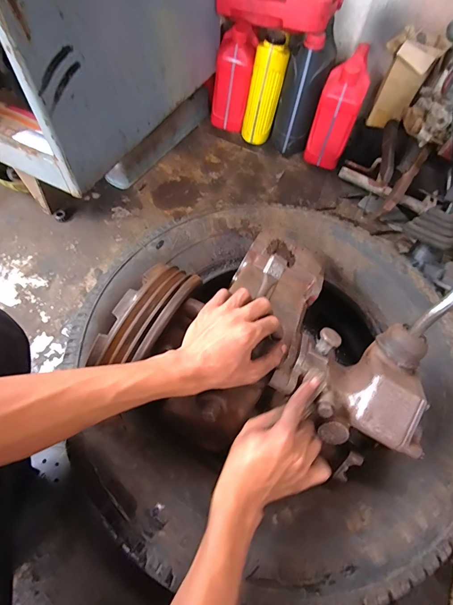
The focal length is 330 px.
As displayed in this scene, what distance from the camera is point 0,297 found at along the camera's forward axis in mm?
756

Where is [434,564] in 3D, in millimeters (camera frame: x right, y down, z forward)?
(263, 331, 412)

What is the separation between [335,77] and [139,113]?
527mm

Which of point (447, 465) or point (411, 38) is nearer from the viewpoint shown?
point (447, 465)

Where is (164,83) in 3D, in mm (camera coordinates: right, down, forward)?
(-149, -526, 784)

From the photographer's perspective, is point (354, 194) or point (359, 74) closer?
point (359, 74)

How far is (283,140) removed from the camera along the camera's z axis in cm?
102.8

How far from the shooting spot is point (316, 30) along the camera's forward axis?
0.785 metres

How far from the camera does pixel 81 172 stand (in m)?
0.669

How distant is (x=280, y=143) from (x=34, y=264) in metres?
0.813

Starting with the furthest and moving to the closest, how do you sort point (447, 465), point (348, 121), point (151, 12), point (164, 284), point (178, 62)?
point (348, 121), point (178, 62), point (151, 12), point (447, 465), point (164, 284)

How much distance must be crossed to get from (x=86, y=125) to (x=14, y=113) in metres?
0.275

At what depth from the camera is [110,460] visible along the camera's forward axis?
454 mm

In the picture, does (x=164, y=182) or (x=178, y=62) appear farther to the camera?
(x=164, y=182)

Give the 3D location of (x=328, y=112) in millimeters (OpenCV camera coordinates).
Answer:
(281, -525, 901)

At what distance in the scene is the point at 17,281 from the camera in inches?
30.83

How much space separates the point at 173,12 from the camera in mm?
719

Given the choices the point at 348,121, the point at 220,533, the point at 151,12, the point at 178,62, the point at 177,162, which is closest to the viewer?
the point at 220,533

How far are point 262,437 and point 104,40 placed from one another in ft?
2.307

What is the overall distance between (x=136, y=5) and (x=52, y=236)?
21.03 inches

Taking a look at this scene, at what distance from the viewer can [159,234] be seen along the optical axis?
0.658 meters

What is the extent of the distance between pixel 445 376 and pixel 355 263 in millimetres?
256

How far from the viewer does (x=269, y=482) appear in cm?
34.3
